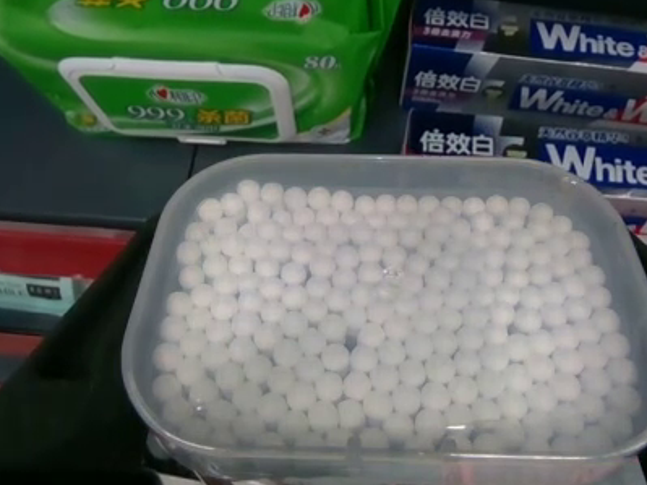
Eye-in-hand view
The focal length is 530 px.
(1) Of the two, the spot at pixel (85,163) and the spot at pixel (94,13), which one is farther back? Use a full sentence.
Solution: Measured from the camera, the farther of the spot at pixel (85,163) and the spot at pixel (94,13) is the spot at pixel (85,163).
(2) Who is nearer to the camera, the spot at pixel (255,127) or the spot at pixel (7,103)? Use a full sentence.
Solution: When the spot at pixel (255,127) and the spot at pixel (7,103) are compared by distance to the camera, the closer is the spot at pixel (255,127).
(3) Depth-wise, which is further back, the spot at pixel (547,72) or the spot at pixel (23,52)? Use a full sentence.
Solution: Between the spot at pixel (547,72) and the spot at pixel (23,52), the one lying at greater depth is the spot at pixel (547,72).
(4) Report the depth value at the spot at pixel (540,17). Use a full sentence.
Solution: The range from the camera to the spot at pixel (540,17) is 30 centimetres.
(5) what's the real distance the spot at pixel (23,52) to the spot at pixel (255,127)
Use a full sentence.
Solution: A straight line from the spot at pixel (23,52) to the spot at pixel (255,127) would be 12 centimetres long.
